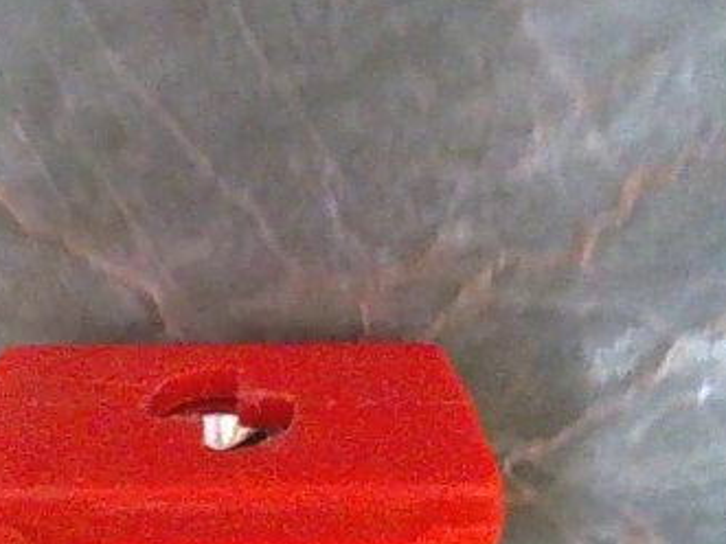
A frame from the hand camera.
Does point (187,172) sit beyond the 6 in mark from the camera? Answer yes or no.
No
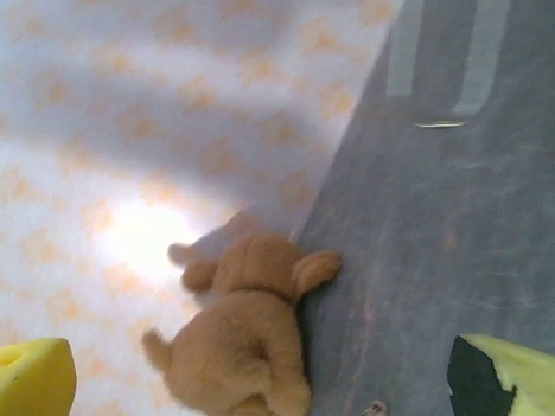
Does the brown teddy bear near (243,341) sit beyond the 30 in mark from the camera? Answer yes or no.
No
